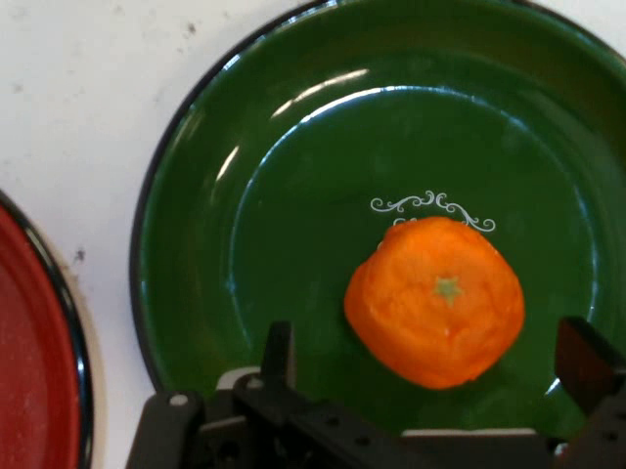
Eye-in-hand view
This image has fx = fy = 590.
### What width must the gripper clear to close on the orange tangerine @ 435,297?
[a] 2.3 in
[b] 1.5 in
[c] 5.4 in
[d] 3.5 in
[a] 2.3 in

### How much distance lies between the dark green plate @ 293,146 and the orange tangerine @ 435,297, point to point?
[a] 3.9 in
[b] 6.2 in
[a] 3.9 in

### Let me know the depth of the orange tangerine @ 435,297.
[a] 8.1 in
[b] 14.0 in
[a] 8.1 in

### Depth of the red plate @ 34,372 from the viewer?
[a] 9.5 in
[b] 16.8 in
[a] 9.5 in

